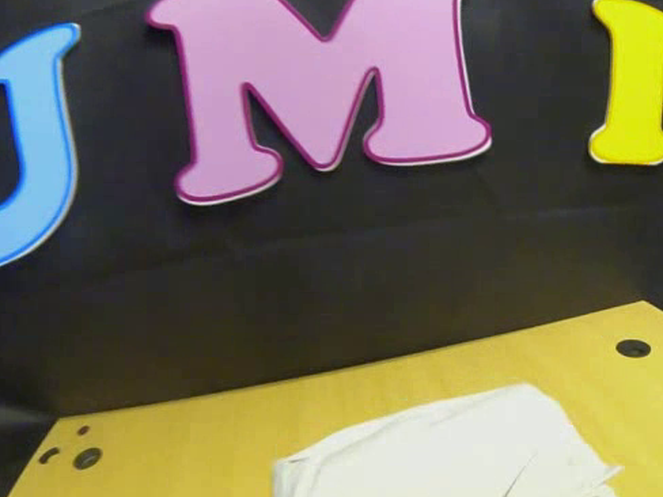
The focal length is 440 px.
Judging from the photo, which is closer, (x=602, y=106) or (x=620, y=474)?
(x=620, y=474)

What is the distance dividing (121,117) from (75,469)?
0.545 metres

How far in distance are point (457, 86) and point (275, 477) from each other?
1.726ft

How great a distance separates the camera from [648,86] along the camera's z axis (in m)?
0.438

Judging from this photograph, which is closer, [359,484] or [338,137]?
[359,484]

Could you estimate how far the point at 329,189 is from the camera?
1.595ft

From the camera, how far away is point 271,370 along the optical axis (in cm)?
59.7

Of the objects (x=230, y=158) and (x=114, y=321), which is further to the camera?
(x=114, y=321)

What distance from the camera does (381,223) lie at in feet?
1.683

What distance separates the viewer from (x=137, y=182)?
1.490 ft

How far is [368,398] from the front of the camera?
535mm

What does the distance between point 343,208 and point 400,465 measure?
0.324 meters

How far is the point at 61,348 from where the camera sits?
550 millimetres

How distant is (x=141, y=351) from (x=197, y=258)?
0.195 meters

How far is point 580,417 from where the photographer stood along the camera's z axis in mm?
400

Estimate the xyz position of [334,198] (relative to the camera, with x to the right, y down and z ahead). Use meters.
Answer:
(0.003, -0.064, 0.492)

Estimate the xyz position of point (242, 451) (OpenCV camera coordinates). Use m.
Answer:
(-0.121, 0.277, 0.478)
